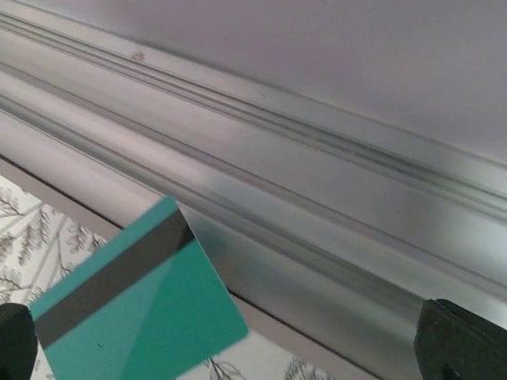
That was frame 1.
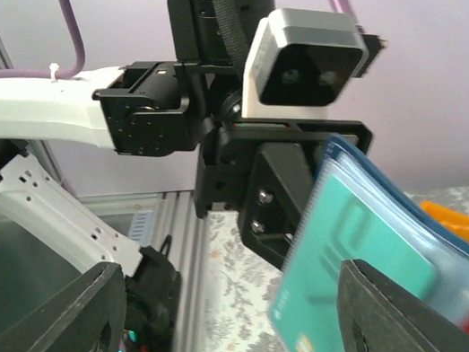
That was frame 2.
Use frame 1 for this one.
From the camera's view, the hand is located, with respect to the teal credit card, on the right.
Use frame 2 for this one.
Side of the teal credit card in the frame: right.
